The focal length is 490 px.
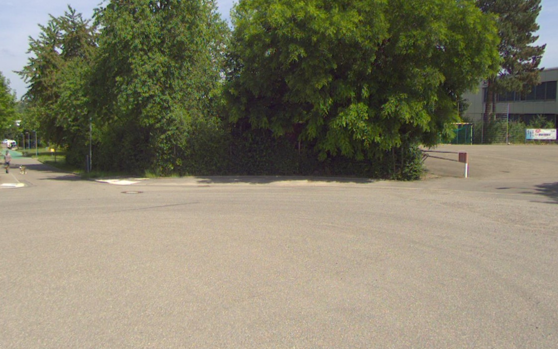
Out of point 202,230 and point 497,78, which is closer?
point 202,230

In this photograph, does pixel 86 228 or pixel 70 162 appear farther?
pixel 70 162

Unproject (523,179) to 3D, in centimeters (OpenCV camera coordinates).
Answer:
(888, 15, 1957)

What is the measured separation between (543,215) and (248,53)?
12.4 metres

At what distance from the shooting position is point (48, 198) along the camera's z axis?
511 inches

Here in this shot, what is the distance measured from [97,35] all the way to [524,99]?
192 feet

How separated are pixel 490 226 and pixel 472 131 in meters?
47.6

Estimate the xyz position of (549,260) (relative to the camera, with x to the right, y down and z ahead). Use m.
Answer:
(3.63, 1.10, 7.32)

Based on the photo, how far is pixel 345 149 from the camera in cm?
2176

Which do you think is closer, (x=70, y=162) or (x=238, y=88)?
(x=238, y=88)

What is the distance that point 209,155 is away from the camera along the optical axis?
2251 cm

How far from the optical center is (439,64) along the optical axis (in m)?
23.5

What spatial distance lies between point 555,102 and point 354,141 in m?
48.2

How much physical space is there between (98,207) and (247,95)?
39.5ft

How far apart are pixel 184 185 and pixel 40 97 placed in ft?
109

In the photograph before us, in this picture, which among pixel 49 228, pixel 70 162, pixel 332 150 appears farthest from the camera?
pixel 70 162

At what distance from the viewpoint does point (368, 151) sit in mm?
21700

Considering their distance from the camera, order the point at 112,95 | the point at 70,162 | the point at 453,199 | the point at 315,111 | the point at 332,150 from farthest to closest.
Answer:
the point at 70,162 > the point at 112,95 > the point at 332,150 > the point at 315,111 > the point at 453,199

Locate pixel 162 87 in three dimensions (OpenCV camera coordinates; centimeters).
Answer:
(-564, -407, 2308)

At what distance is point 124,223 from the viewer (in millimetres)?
9030

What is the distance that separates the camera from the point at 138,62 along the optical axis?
73.6 feet

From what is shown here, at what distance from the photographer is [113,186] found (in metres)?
17.2

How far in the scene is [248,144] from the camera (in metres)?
22.6
